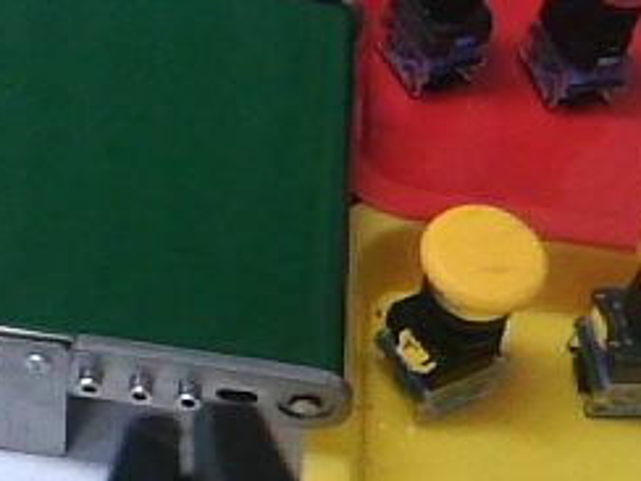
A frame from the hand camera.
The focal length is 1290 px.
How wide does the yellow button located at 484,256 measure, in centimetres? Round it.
Around 4 centimetres
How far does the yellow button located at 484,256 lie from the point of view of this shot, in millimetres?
Around 383 millimetres
